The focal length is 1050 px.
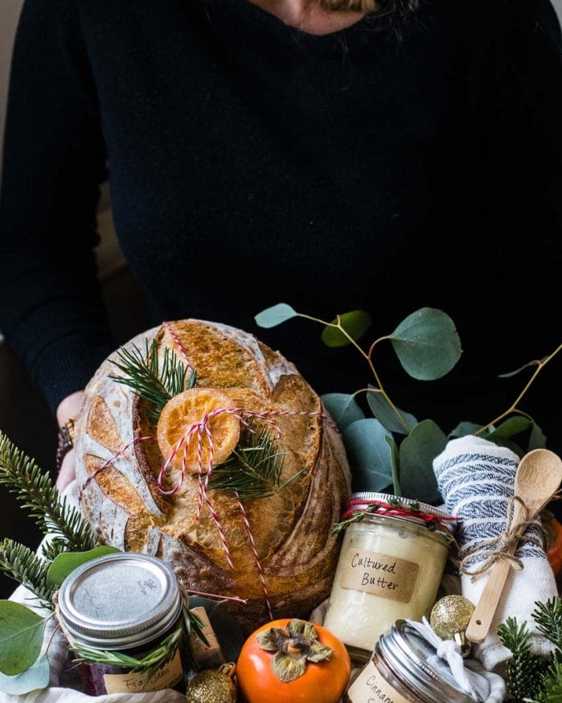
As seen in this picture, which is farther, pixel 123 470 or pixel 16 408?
pixel 16 408

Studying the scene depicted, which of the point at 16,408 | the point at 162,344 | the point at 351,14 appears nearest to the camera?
the point at 162,344

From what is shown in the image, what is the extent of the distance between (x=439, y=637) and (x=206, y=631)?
0.18 m

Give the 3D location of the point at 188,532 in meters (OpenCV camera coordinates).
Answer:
(-0.07, 0.15, 0.85)

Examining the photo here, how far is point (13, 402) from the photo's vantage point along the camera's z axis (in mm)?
1330

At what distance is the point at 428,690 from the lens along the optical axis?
76 centimetres

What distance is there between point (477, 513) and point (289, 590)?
0.56 feet

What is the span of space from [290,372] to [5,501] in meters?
0.54

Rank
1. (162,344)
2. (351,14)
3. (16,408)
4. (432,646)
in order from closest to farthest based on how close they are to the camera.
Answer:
(432,646)
(162,344)
(351,14)
(16,408)

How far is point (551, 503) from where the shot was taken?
1.09 m

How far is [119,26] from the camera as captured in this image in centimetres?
118

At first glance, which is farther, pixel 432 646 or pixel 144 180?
pixel 144 180

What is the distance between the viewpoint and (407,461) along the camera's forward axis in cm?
96

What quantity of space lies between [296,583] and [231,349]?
21cm

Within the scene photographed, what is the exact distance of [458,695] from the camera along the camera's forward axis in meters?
0.76

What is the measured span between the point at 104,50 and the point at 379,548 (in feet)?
2.18

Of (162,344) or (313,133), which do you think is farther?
(313,133)

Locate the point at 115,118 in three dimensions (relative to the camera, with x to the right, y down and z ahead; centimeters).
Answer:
(-19, -26, 120)

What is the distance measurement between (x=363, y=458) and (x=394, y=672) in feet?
0.79

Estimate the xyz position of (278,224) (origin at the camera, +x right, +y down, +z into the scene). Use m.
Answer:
(0.00, -0.14, 1.14)

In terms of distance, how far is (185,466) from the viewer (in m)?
0.85

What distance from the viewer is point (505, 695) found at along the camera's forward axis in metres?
0.79

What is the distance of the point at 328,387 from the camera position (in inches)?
47.3
